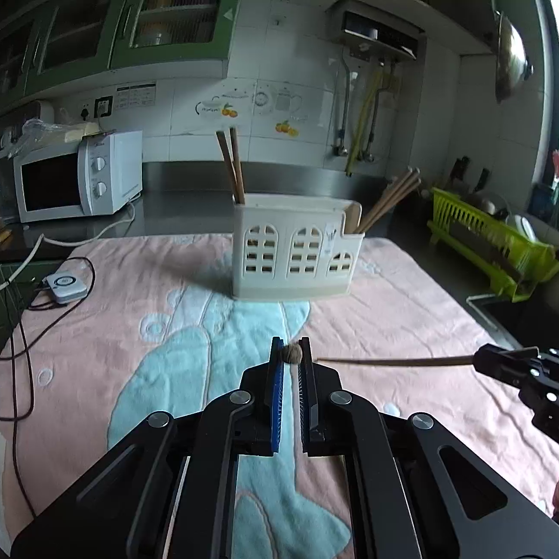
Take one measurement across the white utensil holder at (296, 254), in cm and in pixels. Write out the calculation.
Physical span: about 15.7 cm
Opposite edges: (295, 299), (299, 196)
Span in the image = sqrt((299 - 295)^2 + (299 - 196)^2) = 103 px
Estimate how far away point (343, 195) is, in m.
1.18
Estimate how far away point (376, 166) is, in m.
1.14
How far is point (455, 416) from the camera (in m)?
0.24
